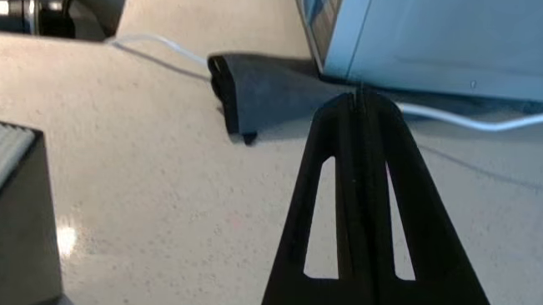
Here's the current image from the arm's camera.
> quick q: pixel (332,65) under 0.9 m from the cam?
yes
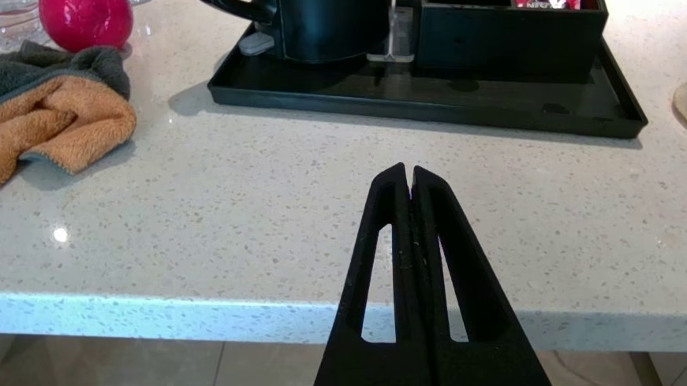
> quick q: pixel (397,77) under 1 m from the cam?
yes
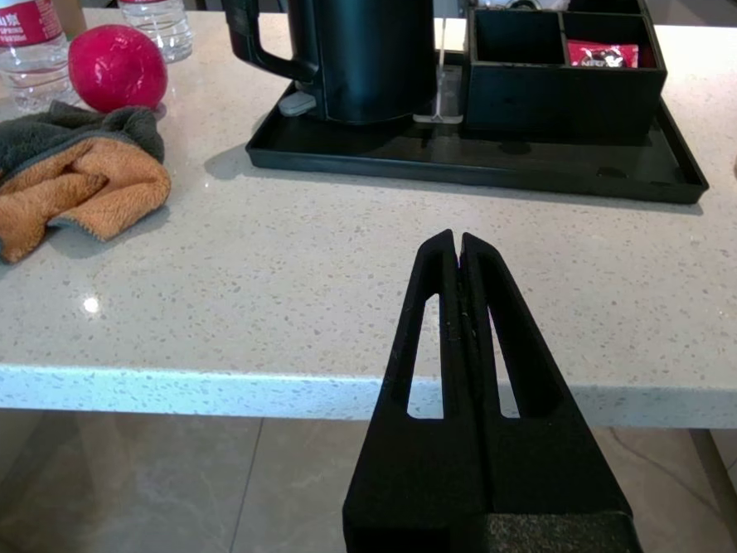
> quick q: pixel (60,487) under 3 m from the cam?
yes
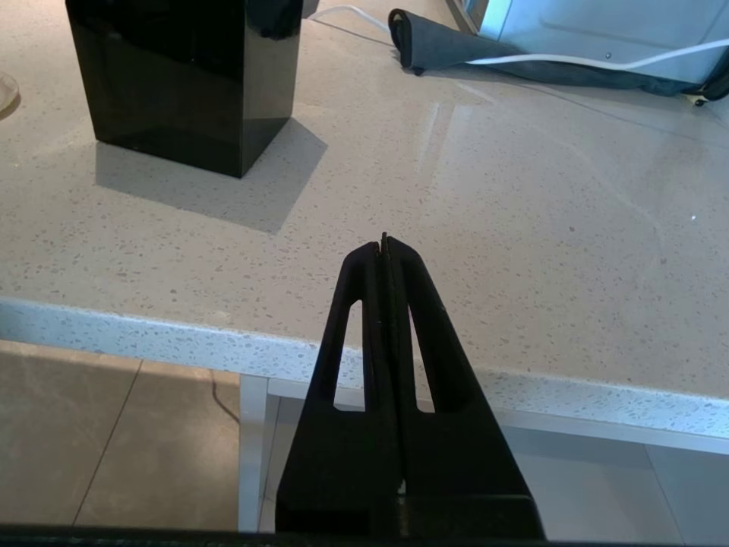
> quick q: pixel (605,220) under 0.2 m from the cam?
no
